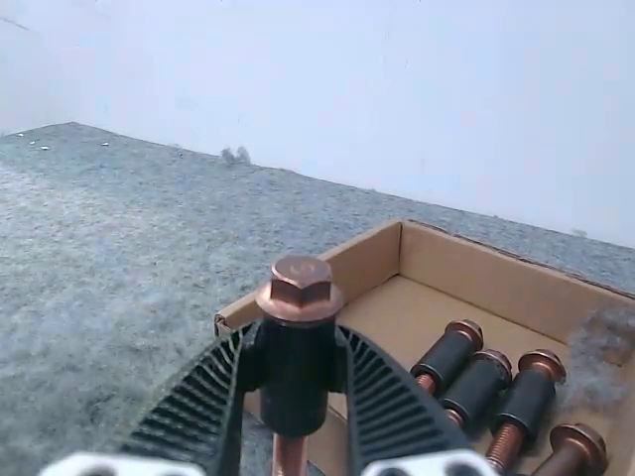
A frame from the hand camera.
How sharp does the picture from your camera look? somewhat soft and hazy
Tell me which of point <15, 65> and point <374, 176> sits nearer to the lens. Point <374, 176>.
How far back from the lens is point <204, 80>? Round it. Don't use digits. Fifty-two centimetres.
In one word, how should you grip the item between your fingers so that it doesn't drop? Firmly
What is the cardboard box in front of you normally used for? holding or storing items
